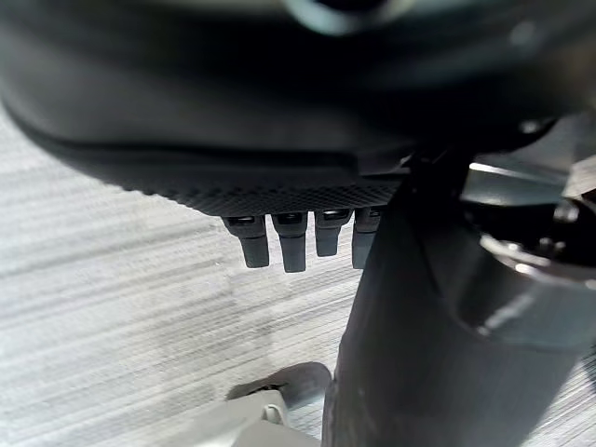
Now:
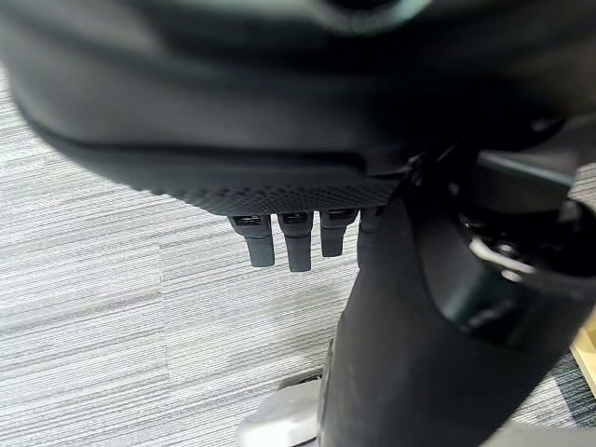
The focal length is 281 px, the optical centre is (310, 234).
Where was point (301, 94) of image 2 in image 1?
moved
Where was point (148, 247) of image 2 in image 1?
hidden
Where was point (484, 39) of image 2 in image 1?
on the gripper
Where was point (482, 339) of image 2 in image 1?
on the gripper
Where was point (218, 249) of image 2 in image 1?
hidden
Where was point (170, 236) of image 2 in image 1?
hidden
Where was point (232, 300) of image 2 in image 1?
hidden
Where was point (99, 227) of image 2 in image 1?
hidden
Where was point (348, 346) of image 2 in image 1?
on the gripper
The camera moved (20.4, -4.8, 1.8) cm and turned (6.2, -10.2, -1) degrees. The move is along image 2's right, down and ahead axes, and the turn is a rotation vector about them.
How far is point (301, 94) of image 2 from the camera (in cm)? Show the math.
Match in image 1: it moved, so can't triangulate
Depth by eye ~ 5.2 cm
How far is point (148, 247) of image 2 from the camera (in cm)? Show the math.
Match in image 1: hidden, so can't triangulate
Depth by eye ~ 53.9 cm
